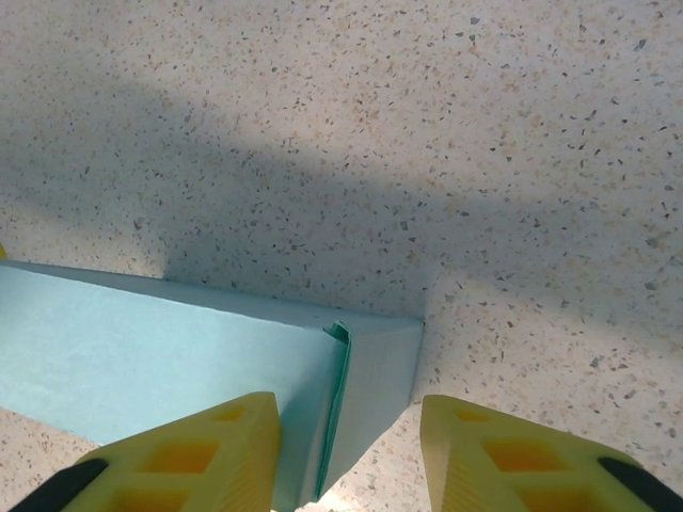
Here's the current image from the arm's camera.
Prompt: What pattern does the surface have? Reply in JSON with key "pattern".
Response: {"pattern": "speckled"}

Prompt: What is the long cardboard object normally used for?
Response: Holding or packaging items

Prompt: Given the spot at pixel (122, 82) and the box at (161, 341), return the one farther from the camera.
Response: The spot at pixel (122, 82)

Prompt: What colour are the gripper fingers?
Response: Yellow

